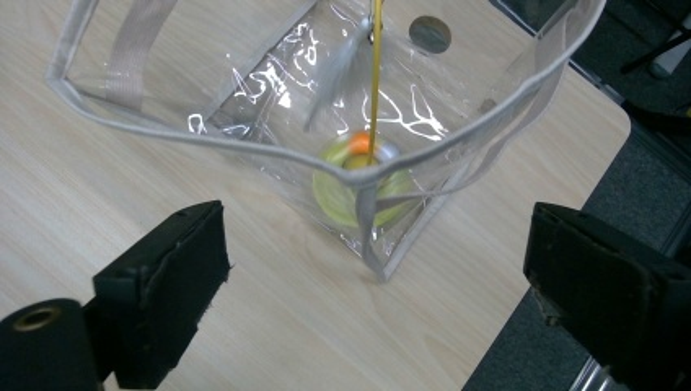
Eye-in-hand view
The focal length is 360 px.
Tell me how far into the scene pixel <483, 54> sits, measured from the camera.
40.4 cm
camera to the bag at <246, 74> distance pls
37.0 cm
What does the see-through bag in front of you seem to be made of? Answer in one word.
Plastic
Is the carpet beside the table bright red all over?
No, the carpet beside the table is dark grey, not bright red.
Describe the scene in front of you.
An open, transparent bag with pale grey edging sits on a light wood-look table, with a yellow-green ring-shaped object, a patch of orange and a thin yellow stick visible in or through it. Your two black gripper fingers are at the left and right of the view. Beyond the table's edge there is a dark carpeted floor.
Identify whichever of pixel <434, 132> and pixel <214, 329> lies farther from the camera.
Pixel <434, 132>
